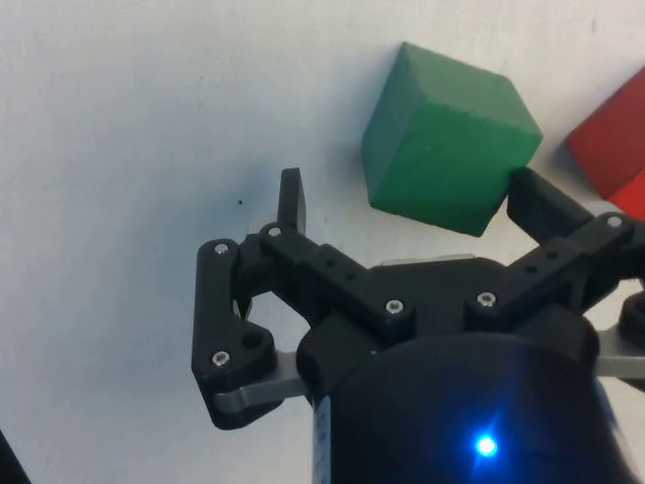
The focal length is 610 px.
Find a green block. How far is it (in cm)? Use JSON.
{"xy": [448, 139], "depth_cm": 22.2}
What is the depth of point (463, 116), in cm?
21.7
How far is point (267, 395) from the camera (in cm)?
15.0
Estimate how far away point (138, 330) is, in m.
0.36
